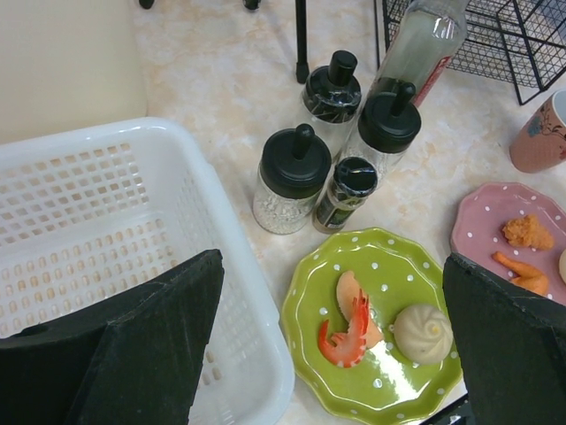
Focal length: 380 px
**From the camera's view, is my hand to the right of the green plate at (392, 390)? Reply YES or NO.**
NO

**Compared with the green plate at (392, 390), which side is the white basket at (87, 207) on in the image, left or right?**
left

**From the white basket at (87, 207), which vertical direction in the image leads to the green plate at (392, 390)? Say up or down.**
down

